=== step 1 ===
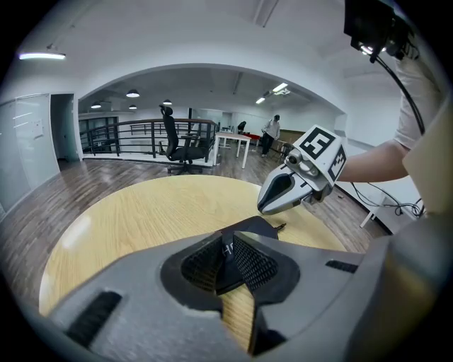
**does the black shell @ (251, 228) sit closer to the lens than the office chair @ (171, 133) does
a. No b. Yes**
b.

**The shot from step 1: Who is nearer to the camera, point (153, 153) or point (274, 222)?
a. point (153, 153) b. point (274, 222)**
b.

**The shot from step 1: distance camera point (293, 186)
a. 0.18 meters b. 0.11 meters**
a.

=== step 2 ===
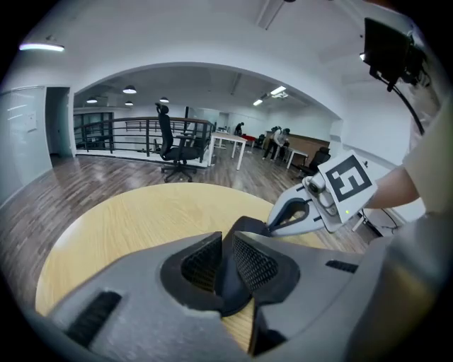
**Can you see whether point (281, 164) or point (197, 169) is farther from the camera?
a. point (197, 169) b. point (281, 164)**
b.

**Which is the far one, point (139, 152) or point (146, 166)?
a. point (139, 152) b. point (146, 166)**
a.

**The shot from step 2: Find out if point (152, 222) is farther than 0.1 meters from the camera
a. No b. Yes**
b.

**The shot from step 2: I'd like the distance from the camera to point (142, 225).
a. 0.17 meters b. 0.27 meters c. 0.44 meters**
a.

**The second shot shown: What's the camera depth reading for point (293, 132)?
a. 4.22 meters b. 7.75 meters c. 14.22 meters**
a.

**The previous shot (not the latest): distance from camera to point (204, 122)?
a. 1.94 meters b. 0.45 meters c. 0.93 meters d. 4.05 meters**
a.

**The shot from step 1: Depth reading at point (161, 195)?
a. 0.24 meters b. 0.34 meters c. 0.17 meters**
a.

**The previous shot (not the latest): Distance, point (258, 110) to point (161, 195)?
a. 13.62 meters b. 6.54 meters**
b.

